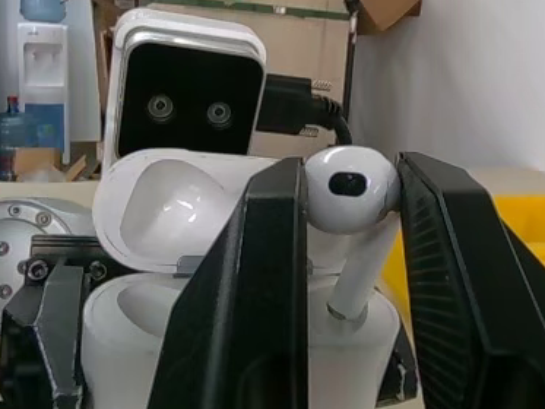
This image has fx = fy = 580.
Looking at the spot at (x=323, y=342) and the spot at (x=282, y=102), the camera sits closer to the spot at (x=323, y=342).
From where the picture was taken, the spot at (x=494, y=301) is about 62 mm away.
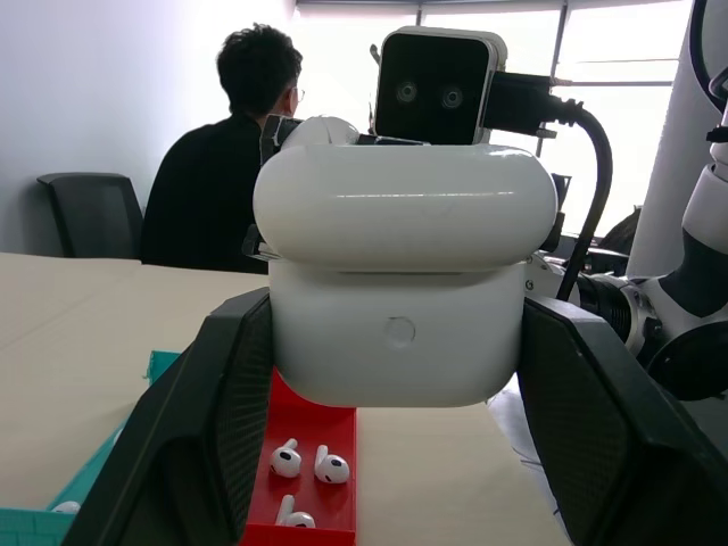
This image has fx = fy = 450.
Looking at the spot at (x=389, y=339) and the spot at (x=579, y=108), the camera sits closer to the spot at (x=389, y=339).
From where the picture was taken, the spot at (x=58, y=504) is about 236 mm away.
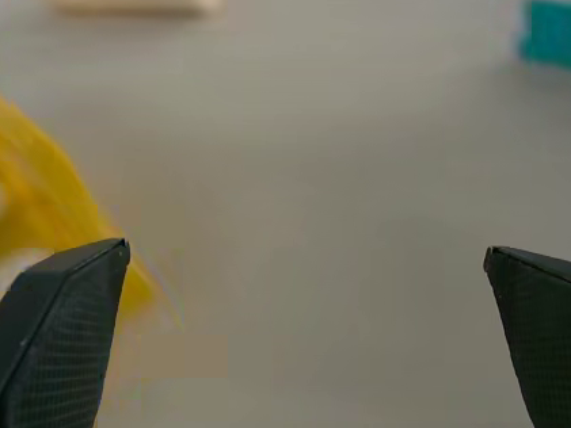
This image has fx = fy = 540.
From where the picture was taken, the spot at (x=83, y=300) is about 77 mm away.
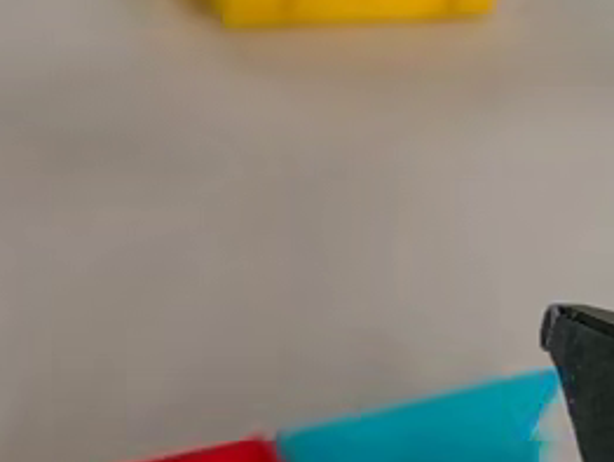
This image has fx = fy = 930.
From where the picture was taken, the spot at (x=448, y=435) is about 215 mm away.
